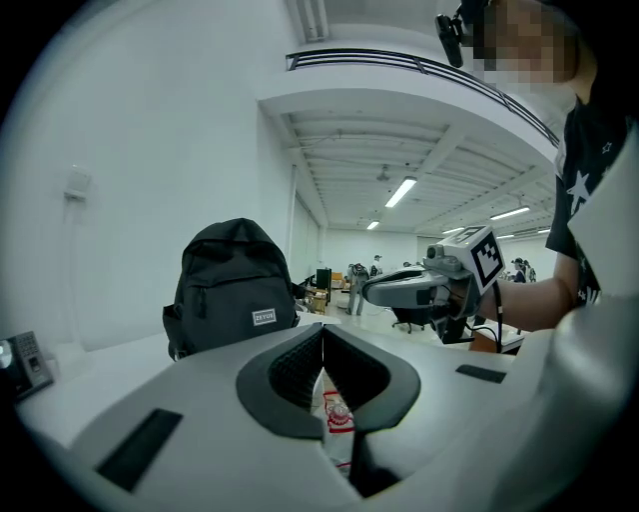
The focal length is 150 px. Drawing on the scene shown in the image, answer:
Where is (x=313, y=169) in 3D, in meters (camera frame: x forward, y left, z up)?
(2.562, 0.153, 1.582)

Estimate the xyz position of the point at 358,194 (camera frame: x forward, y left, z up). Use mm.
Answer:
(3434, -908, 1463)

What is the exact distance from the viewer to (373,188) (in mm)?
3070

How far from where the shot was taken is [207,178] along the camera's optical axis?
66.9 centimetres

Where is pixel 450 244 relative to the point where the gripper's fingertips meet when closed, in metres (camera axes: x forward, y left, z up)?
(0.065, -0.176, 0.068)

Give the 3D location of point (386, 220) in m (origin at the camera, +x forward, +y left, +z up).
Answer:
(4.397, -2.035, 1.073)

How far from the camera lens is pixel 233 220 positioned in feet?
1.12

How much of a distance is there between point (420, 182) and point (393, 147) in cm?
122.1

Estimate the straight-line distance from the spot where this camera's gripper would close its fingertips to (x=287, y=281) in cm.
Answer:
27.9

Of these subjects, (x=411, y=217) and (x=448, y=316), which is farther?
(x=411, y=217)

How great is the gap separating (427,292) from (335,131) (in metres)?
2.19

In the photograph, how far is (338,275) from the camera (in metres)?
4.70

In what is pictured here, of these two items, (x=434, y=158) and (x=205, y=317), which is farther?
(x=434, y=158)

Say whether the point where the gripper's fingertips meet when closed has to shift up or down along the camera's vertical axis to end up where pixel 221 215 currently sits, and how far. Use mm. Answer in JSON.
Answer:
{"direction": "up", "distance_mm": 299}

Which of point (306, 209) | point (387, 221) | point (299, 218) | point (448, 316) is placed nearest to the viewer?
point (448, 316)

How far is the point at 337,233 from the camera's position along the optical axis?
468.4 cm

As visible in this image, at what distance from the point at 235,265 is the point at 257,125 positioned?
1400mm

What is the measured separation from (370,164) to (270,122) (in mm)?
1716

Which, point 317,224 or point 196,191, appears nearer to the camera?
point 196,191

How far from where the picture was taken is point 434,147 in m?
1.49

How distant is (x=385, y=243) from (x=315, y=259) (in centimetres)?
233.1

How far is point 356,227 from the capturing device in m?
4.57

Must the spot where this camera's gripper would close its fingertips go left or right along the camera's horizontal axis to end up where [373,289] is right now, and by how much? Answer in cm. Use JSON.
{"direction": "right", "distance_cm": 5.8}

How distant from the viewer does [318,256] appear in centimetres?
457.2

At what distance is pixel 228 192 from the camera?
86.0 cm

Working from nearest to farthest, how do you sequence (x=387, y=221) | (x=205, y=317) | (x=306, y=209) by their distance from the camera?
(x=205, y=317) < (x=306, y=209) < (x=387, y=221)

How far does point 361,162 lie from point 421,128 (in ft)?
3.53
